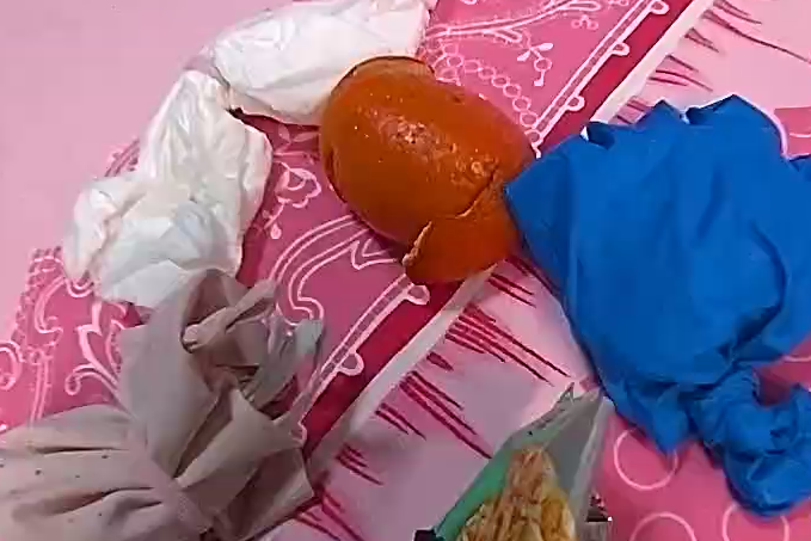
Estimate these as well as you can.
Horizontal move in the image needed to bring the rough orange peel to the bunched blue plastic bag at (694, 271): right.
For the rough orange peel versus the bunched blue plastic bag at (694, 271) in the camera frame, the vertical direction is up.
